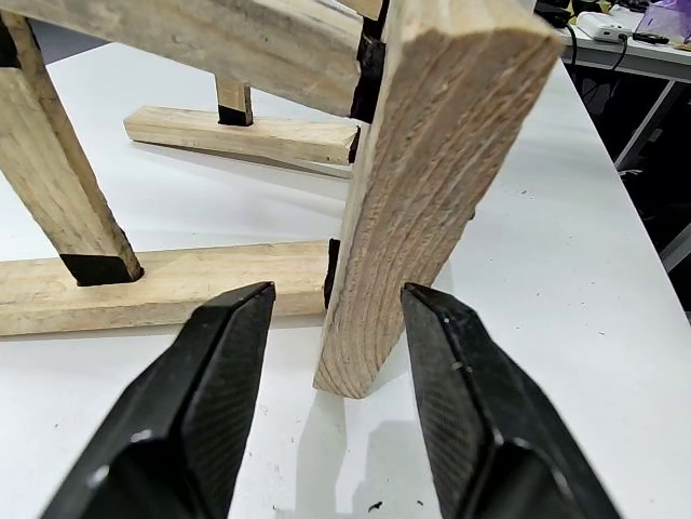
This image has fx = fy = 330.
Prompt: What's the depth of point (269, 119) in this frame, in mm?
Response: 290 mm

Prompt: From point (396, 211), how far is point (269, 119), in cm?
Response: 25.2 cm

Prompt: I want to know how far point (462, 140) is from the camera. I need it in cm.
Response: 7.3 cm

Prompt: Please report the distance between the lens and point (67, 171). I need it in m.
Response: 0.125 m

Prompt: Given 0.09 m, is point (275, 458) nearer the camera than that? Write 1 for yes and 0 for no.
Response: 0

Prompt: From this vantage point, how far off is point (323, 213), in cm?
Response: 24.7 cm

